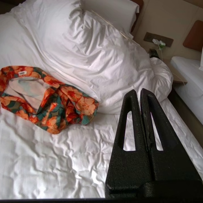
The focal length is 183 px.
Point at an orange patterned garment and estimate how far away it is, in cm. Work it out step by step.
Position in the image: (54, 104)
Opposite edges: (31, 121), (54, 77)
Size in the image = √((54 - 31)² + (121 - 77)²) = 50 px
Physical size ≈ 20.8 cm
Depth = focal length × physical size / size in the image = 183 × 20.8 / 50 = 76.1 cm
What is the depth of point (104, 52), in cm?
83.3
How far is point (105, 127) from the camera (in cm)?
85.2
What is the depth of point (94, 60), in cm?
82.8
